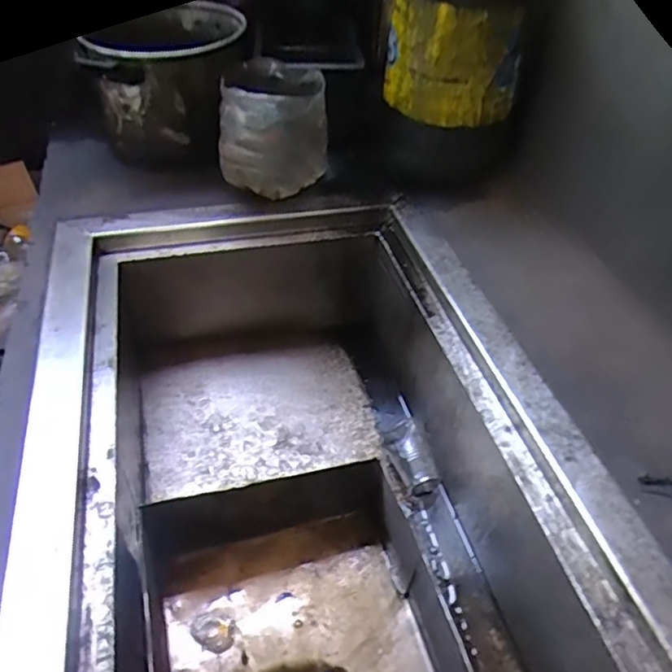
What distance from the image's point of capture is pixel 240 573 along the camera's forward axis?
672mm

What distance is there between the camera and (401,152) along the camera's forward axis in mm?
929

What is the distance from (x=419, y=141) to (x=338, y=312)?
11.95 inches

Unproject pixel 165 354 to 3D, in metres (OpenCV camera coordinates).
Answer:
(-0.274, 0.029, 0.944)

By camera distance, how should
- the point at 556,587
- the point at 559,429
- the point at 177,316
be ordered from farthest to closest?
the point at 177,316 > the point at 559,429 > the point at 556,587

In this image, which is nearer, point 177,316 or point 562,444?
point 562,444

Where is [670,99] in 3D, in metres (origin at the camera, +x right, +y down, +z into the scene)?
(0.390, -0.275, 0.683)

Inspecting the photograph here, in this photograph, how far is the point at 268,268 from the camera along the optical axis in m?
0.903

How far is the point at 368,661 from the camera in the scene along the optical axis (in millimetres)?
615

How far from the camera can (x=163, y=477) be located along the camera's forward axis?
2.524 feet

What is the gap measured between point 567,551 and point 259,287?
22.97 inches

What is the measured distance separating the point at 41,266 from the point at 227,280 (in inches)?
9.91

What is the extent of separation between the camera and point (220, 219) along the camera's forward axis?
0.876 m

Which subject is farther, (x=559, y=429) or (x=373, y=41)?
(x=373, y=41)

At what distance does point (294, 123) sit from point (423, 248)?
9.84 inches

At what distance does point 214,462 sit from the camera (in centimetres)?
78.8

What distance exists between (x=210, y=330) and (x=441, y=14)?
0.564 meters

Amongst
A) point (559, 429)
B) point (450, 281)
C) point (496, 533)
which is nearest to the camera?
point (559, 429)

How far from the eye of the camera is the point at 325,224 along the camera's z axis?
901 mm

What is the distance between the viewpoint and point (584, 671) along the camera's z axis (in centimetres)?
50.6

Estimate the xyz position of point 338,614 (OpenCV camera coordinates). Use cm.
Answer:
(0.2, 30.7, 64.6)

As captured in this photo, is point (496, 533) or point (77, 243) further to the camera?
point (77, 243)

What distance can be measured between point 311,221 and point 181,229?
0.632ft
